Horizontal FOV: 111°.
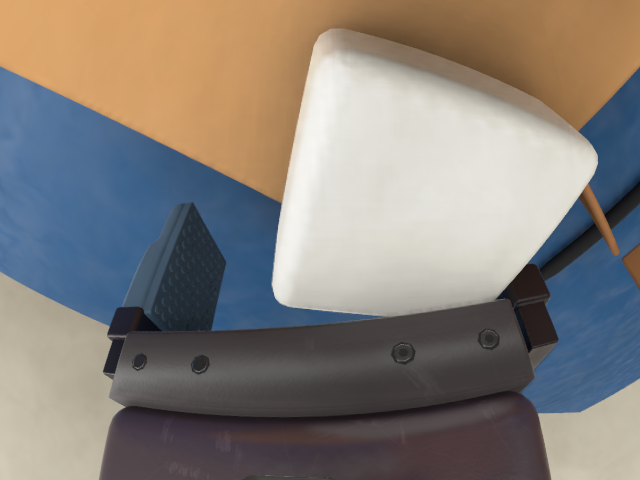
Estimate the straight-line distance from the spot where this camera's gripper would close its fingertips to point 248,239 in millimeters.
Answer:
65

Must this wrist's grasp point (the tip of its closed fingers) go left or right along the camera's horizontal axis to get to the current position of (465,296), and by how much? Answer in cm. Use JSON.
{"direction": "right", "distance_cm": 3.0}

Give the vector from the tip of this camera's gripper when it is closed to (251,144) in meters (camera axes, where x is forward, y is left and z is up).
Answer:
(-0.066, 0.014, 0.011)

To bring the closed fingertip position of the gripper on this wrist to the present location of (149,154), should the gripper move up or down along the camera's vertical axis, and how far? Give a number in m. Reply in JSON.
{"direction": "up", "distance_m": 0.033}

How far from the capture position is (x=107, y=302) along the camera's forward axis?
0.230m

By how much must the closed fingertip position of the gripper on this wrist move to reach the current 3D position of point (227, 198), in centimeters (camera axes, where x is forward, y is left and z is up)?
(3.0, 4.7, 1.2)

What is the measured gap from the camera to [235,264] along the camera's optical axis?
0.644ft

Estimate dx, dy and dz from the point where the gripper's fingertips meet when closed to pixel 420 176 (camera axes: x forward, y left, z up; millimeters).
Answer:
(-89, -14, 0)

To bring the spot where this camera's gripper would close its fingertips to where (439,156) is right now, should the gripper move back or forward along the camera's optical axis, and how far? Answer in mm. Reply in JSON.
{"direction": "back", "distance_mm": 91}

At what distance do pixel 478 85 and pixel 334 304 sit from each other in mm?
46

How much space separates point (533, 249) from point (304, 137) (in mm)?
47

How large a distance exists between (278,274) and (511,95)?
0.050 metres

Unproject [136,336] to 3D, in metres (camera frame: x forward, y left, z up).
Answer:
(0.073, 0.047, -0.025)

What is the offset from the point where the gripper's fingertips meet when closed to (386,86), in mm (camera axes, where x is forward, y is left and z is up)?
(-97, -8, 9)

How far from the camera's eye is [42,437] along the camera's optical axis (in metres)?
1.018

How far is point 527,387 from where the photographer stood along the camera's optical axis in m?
0.423

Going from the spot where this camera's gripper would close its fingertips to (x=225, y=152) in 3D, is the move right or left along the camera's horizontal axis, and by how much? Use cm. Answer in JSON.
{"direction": "left", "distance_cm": 2.0}

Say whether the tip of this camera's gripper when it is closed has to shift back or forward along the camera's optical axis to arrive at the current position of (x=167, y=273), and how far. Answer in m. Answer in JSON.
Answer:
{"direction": "back", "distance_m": 0.031}

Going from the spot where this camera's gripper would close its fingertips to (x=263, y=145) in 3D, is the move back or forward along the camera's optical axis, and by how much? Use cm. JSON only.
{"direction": "back", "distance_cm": 6.5}

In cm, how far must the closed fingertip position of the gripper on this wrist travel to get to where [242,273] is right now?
9.1
